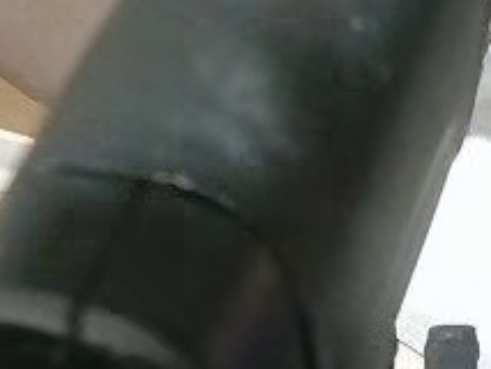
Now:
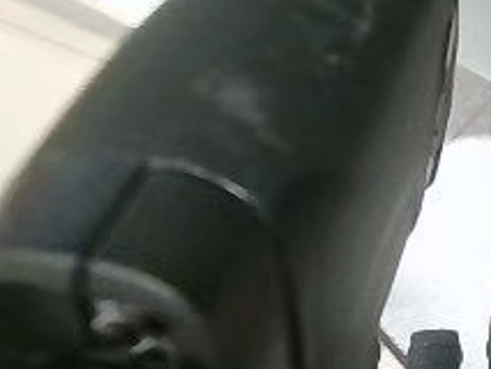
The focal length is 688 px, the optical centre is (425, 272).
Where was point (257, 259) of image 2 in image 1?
on the gripper
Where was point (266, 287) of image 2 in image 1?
on the gripper
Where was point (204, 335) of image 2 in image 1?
on the gripper
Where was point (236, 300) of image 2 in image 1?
on the gripper
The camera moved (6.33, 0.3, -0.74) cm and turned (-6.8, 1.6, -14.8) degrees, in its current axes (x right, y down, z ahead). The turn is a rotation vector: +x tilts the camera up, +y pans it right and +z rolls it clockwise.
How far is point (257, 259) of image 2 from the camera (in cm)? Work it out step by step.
Match in image 1: it moves with the camera, so can't triangulate
Depth ≈ 5.2 cm
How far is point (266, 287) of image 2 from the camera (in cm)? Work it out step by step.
Match in image 1: it moves with the camera, so can't triangulate
Depth ≈ 5.3 cm
